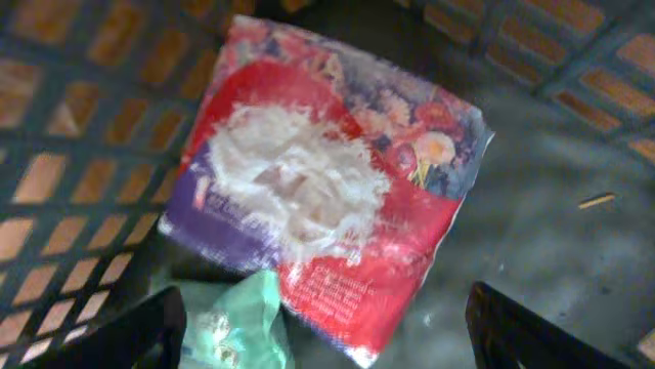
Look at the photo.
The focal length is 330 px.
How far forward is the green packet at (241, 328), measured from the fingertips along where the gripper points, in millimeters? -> 39 mm
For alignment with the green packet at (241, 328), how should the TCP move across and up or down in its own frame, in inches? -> 1.6 in to the left, 2.2 in down
